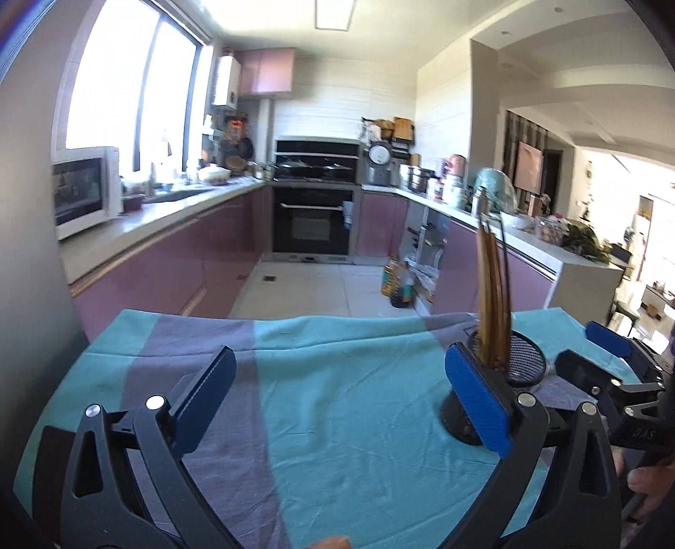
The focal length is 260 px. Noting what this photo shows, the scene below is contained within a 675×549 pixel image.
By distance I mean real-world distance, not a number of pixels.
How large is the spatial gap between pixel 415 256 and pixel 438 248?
0.947 ft

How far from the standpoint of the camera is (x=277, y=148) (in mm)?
2512

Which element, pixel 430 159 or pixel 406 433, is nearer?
pixel 406 433

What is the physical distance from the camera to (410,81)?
93.46 inches

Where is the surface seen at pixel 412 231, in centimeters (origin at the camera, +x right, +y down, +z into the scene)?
(58.2, -35.4, 204.7)

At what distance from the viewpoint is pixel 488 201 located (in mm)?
1273

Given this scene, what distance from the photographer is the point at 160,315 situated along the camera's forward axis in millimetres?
359

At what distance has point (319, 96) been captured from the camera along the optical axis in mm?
2409

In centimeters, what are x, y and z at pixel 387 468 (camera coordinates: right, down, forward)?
(4.2, 17.9, 18.7)

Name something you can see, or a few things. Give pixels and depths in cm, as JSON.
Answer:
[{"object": "holder", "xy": [521, 359], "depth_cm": 20.9}]

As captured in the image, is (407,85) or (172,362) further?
(407,85)

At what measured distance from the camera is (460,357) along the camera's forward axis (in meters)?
0.10

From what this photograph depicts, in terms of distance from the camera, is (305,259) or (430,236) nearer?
(430,236)

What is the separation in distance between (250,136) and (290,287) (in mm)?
1807

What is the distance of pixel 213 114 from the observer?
188.1 cm

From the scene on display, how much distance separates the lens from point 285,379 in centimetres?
28.1

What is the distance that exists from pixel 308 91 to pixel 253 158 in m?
1.01

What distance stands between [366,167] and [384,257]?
989mm
